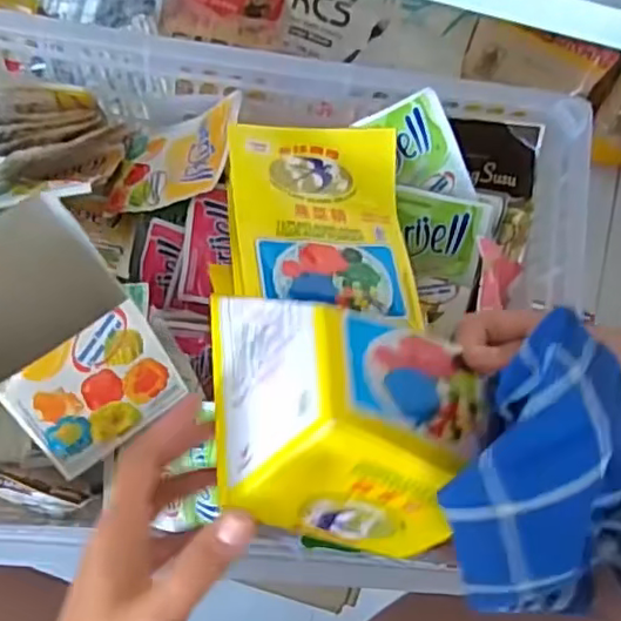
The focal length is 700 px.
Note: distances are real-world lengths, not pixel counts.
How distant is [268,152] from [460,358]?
0.171 m

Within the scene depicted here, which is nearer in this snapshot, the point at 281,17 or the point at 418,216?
the point at 418,216

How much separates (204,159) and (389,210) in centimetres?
12.5

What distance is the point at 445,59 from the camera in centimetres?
86.0

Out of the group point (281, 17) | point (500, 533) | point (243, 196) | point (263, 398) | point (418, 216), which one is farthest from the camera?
point (281, 17)

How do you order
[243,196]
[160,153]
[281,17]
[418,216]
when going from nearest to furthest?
[243,196]
[418,216]
[160,153]
[281,17]

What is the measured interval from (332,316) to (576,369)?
10.5 centimetres

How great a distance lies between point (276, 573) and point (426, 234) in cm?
28.8

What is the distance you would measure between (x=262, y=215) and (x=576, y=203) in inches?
8.22

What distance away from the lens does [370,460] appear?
27.9 centimetres

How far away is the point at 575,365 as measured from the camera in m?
0.251

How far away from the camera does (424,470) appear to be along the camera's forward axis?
0.955ft

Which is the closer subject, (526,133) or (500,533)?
(500,533)

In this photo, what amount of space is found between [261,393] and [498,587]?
0.432ft

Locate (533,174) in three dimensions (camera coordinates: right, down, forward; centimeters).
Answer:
(14.4, -8.6, 47.2)

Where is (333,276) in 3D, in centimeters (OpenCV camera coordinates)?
(1.2, -1.7, 38.5)

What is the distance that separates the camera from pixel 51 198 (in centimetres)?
38.4

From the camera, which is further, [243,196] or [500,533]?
[243,196]

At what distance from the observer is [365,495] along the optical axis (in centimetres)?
29.7

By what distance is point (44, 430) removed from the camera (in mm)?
341

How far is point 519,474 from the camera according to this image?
10.19 inches

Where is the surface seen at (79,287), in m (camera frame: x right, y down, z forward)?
(-0.130, -0.012, 0.391)

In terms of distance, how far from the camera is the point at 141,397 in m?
0.370
